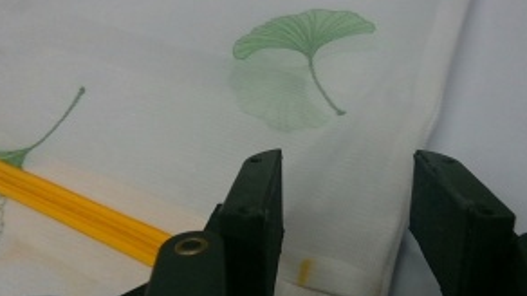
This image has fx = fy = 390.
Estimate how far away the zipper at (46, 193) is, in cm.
12.2
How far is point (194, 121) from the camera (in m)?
0.14
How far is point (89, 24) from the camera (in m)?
0.18
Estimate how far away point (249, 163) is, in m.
0.09
